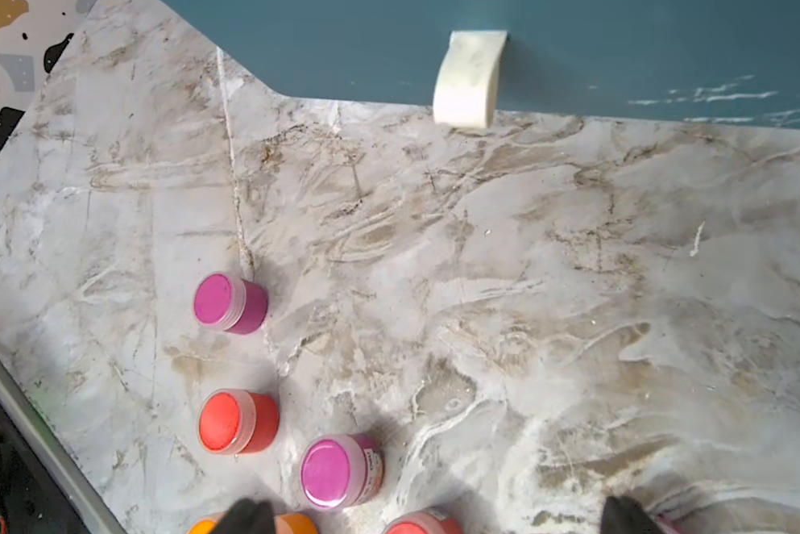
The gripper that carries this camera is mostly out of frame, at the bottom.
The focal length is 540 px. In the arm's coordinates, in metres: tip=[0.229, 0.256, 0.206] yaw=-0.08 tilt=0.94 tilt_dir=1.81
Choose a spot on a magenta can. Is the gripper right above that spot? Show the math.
Magenta can: pixel (230, 301)
Going straight down, the gripper lands at: (598, 490)
Offset right in the picture ≈ -0.203 m
Offset up in the picture ≈ 0.095 m
Picture right, in the arm's axes = (cos(yaw), sin(yaw)) = (cos(-0.08), sin(-0.08)) = (0.997, -0.080)
Picture up, in the arm's axes = (-sin(yaw), cos(yaw)) = (0.080, 0.997)
Move = offset right · picture right + offset up · picture up = -0.203 · (0.997, -0.080) + 0.095 · (0.080, 0.997) = (-0.195, 0.111) m
New position = tip + move = (0.229, 0.256) + (-0.195, 0.111) = (0.034, 0.367) m
Length of the move = √((-0.195)² + 0.111²) = 0.224 m
Lined up (within 0.02 m)? 0.224 ≥ 0.02, so no
